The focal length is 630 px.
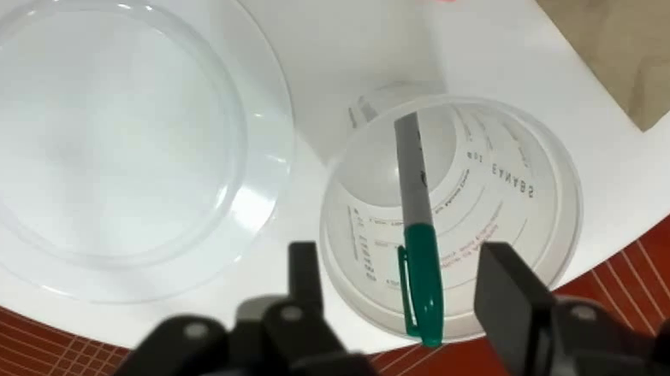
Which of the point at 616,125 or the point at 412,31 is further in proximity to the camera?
the point at 616,125

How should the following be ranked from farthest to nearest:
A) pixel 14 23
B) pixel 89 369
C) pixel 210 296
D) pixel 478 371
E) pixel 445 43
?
1. pixel 478 371
2. pixel 89 369
3. pixel 210 296
4. pixel 445 43
5. pixel 14 23

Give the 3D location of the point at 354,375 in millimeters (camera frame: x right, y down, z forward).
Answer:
(3, 29, 98)

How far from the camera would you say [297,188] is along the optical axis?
0.34 meters

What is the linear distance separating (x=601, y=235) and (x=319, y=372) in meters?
0.31

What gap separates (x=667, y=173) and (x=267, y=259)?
0.737 ft

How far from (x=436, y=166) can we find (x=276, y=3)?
0.11 m

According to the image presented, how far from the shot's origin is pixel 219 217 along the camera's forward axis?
33.1cm

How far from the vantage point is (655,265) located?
700 mm

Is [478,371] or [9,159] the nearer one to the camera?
[9,159]

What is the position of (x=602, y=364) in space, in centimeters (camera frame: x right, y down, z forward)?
(4.3, 2.9, 10.4)

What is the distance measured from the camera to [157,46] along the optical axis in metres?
0.30

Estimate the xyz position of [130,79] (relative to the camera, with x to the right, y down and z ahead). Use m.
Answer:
(-0.101, -0.053, 0.304)

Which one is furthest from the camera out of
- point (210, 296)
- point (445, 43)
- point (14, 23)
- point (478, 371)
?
point (478, 371)

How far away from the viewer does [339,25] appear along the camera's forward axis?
0.31 metres

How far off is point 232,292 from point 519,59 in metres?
0.20

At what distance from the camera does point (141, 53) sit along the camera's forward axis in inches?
11.84

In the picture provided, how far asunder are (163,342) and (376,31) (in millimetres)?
235

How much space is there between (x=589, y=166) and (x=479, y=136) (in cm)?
9.7

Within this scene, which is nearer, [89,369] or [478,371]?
[89,369]

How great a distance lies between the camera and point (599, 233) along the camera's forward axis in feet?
1.21

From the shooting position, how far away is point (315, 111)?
0.32 metres

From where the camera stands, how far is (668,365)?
12.1 centimetres
